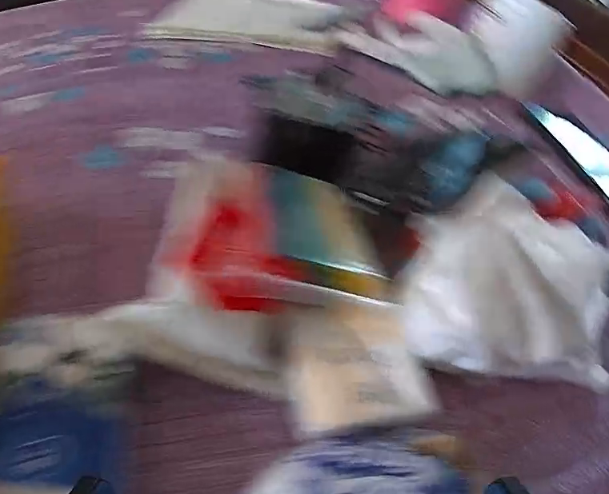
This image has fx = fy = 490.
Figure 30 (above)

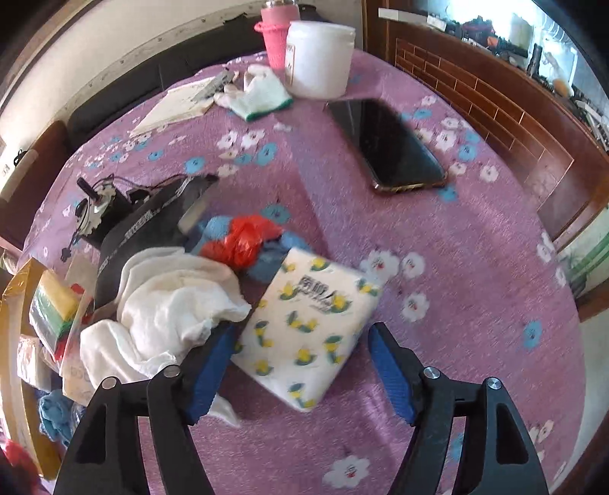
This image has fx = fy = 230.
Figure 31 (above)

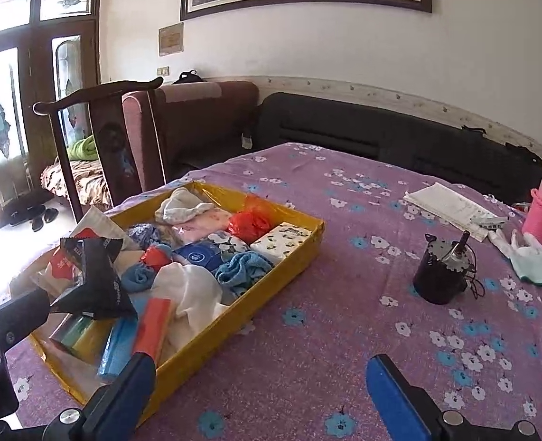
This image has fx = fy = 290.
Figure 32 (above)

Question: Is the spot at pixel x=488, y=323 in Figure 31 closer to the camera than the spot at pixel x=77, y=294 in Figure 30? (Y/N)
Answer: Y

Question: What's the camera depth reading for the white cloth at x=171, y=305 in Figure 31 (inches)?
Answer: around 4.0 in

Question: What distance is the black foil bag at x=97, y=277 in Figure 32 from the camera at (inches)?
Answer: around 8.1 in

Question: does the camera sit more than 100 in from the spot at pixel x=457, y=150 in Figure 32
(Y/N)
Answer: N

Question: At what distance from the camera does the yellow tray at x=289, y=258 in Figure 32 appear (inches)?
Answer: around 11.2 in

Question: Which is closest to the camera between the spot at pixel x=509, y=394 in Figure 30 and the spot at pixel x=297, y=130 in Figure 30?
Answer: the spot at pixel x=509, y=394 in Figure 30

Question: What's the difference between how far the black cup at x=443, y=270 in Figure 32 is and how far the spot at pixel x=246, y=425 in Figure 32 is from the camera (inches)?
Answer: around 4.3 in

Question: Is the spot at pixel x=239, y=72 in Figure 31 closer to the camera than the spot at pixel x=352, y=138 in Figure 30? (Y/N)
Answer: N

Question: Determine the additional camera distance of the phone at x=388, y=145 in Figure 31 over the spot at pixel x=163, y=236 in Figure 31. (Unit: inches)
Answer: around 2.3 in

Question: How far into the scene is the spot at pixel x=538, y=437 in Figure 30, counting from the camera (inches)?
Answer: around 7.3 in

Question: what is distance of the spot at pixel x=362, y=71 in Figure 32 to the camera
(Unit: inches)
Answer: around 63.5 in

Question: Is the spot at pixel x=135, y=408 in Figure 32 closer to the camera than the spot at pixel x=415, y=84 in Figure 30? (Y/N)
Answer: Y

